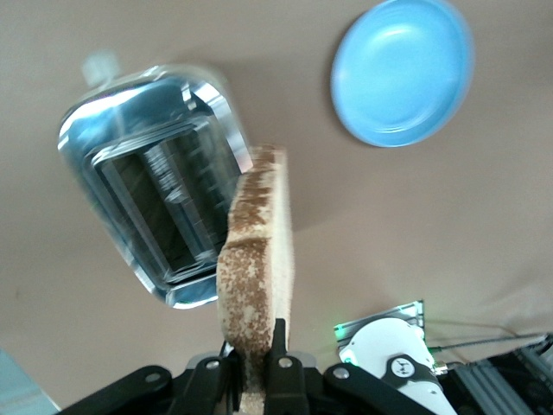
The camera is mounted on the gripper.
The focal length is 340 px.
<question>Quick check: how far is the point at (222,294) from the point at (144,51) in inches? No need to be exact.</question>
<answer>16 inches</answer>
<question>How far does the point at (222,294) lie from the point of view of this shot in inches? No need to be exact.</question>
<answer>5 inches</answer>
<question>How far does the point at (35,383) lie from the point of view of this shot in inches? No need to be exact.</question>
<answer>25 inches</answer>
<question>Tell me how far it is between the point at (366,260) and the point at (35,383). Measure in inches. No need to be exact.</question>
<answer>26 inches</answer>
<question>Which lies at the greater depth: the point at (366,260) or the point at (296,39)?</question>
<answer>the point at (366,260)</answer>
